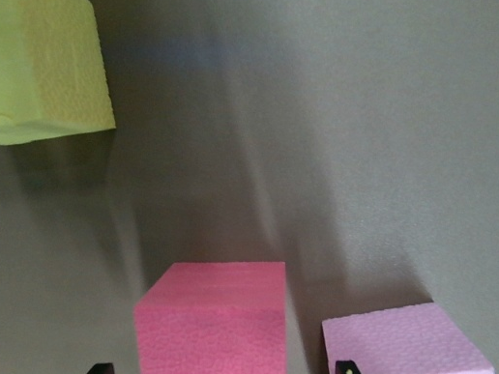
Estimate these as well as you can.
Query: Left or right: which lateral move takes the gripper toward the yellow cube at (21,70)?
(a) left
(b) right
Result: (a) left
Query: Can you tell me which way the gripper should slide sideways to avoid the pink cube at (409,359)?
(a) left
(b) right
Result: (a) left
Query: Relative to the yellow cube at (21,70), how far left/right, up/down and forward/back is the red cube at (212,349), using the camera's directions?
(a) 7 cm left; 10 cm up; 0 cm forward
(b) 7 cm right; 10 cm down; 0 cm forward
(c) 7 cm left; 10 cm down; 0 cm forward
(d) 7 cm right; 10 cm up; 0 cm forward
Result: (b) 7 cm right; 10 cm down; 0 cm forward
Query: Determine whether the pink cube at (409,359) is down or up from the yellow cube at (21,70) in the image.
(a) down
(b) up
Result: (a) down
